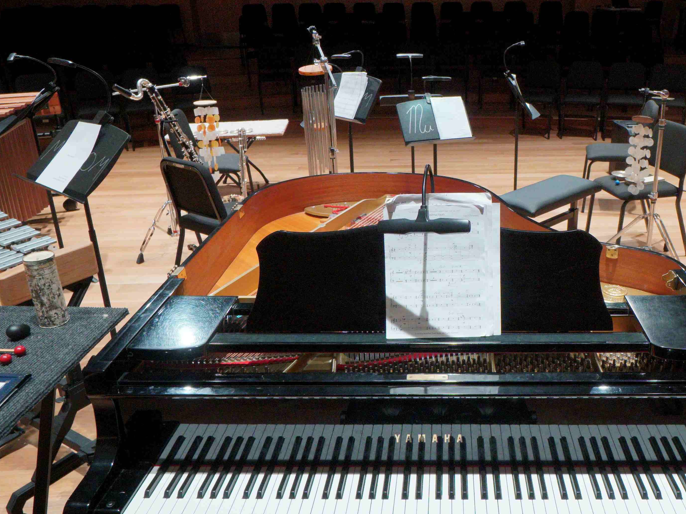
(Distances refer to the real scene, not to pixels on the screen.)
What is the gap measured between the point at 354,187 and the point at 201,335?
167 centimetres

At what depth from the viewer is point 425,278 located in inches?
55.6

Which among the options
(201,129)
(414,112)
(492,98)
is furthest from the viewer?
(492,98)

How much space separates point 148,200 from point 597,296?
4840mm

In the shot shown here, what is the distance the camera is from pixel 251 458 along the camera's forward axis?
1.39 meters

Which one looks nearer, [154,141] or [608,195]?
[608,195]

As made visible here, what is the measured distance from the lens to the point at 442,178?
269 cm

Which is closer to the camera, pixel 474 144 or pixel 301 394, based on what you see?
pixel 301 394

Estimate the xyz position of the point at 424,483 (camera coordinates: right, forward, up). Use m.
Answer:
(0.17, 1.31, -0.45)

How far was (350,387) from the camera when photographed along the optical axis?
1.32 m

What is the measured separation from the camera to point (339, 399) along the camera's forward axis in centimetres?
131

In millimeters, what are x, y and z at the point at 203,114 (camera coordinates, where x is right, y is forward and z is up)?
(-892, 4450, 957)

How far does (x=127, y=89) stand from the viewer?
6.53m

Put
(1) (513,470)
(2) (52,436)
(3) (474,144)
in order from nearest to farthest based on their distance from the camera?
(1) (513,470) < (2) (52,436) < (3) (474,144)

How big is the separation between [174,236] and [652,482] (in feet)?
13.5

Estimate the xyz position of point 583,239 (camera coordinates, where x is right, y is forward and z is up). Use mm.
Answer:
(536, 1362, 38)

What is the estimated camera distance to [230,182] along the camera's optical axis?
5.94m

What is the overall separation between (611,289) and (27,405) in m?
1.51

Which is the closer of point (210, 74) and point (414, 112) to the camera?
point (414, 112)

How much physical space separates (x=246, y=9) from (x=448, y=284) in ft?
27.6

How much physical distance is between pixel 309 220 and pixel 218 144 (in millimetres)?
2282

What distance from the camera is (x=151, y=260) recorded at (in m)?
4.45

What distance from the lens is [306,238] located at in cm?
150
